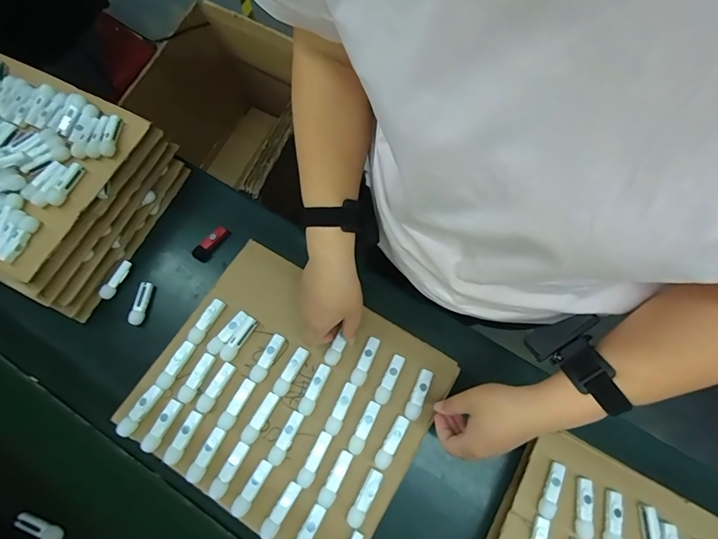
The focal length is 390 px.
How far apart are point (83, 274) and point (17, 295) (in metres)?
0.079

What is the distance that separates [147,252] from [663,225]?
0.677 metres

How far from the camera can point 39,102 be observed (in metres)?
0.597

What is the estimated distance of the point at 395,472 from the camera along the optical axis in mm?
474

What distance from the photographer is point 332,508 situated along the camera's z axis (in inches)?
18.06

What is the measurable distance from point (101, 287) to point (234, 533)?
0.404 m

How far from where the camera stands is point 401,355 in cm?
51.4

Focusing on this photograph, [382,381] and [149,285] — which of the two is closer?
[382,381]

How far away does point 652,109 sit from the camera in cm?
16.1

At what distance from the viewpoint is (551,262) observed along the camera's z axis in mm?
244

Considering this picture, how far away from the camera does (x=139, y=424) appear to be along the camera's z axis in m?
0.494

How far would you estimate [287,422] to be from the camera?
492mm

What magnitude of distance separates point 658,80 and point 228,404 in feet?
1.669

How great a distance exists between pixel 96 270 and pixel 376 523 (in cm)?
53.3

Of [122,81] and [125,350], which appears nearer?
[125,350]

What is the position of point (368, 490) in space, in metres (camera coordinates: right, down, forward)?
(0.012, 0.261, 0.464)

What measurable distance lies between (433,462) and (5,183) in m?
0.699

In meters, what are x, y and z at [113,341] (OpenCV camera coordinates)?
(-0.360, 0.106, 0.587)

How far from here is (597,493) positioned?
48.7 centimetres

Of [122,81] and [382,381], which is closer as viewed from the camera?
[382,381]

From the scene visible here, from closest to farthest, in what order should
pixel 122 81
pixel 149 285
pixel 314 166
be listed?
pixel 314 166 → pixel 149 285 → pixel 122 81

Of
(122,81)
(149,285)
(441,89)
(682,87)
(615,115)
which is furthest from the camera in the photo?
(122,81)

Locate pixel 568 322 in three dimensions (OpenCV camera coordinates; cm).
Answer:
(21.6, 5.4, 40.1)
